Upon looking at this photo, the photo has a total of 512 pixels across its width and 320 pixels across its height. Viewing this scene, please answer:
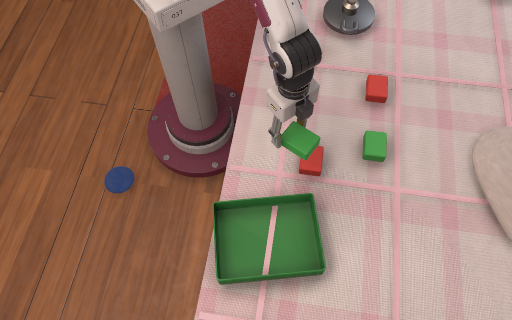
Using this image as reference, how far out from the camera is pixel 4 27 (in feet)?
7.55

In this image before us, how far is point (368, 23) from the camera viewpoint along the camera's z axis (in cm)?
141.1

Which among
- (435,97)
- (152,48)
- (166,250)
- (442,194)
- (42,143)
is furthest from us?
(152,48)

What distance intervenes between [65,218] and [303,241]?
1150mm

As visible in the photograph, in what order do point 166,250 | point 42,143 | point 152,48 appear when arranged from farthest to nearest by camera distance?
1. point 152,48
2. point 42,143
3. point 166,250

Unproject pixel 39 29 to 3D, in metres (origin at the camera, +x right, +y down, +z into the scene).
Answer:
(-1.146, -0.691, 2.292)

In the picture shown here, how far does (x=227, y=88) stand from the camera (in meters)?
2.04

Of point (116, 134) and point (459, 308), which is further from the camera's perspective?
point (116, 134)

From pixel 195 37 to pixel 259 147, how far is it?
0.43 metres

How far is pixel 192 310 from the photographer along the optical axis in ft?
5.32

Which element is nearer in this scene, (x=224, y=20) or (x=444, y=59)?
(x=444, y=59)

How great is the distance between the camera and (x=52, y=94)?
2094 mm

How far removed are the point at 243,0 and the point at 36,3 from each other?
1140 millimetres

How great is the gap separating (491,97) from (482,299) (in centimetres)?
60.8

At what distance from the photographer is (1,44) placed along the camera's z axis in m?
2.25

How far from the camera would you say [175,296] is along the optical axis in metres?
1.65

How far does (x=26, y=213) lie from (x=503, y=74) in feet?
6.08

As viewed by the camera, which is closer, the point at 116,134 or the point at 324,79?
the point at 324,79

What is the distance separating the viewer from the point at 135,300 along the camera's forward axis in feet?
5.38

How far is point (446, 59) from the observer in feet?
4.49

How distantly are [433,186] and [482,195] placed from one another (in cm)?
12.8

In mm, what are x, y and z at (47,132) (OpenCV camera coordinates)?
(-960, -127, 1994)

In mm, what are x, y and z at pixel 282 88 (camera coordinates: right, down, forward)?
(52, -139, 844)
